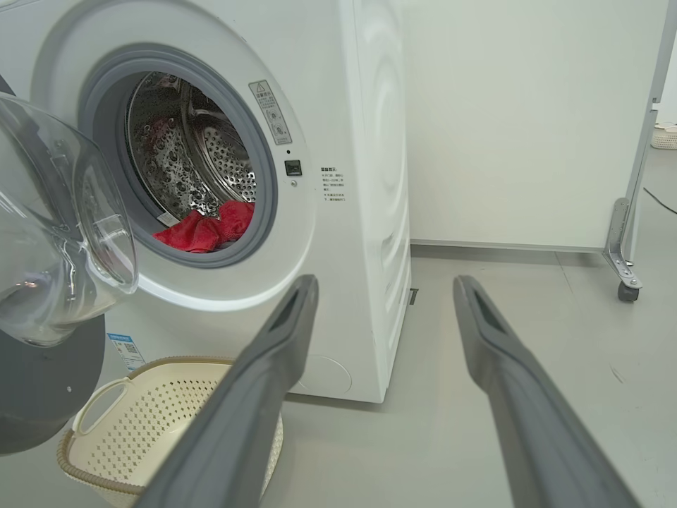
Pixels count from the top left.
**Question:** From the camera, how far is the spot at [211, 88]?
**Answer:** around 18.2 inches

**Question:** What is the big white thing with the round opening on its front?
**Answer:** It is a front-loading washing machine.

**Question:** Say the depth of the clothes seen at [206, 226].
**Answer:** around 26.4 inches

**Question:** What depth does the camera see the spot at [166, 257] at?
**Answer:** around 24.3 inches

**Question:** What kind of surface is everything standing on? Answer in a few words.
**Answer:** A smooth grey floor

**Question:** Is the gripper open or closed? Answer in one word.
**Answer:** Open

